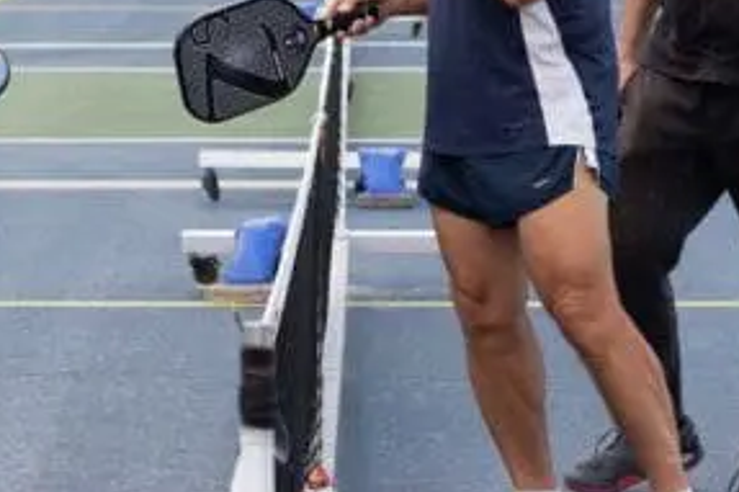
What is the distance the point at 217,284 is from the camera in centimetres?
786

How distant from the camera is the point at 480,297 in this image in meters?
5.19

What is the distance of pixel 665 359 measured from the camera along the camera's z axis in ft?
19.5

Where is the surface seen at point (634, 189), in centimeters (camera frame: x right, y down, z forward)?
(65, -14, 577)

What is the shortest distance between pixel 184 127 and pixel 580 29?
6623mm

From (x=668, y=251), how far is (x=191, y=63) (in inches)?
51.2

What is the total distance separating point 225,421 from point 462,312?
149cm

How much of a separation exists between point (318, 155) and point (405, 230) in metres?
3.66

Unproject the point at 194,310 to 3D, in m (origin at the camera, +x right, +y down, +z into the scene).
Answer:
(-0.58, 0.21, 7.80)

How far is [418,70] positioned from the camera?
44.2 feet

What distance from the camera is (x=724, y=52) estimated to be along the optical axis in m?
5.65

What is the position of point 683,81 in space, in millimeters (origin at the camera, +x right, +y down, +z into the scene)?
(763, -401, 5725)

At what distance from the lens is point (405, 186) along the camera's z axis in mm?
9597

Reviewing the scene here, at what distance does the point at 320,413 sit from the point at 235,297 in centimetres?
227

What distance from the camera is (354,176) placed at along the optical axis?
9666 millimetres

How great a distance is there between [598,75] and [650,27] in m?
0.97

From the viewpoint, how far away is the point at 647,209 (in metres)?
5.77

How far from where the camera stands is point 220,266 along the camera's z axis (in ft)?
26.4
